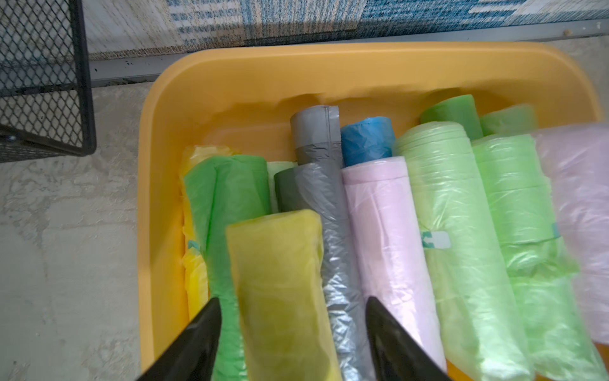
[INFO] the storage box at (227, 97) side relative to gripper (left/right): left
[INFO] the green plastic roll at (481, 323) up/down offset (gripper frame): 0.036m down
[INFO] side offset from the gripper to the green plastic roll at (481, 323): 0.110m to the right
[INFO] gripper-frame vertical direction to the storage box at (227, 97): up
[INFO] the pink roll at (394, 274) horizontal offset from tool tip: 0.061m to the right
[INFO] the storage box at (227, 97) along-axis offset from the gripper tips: 0.123m
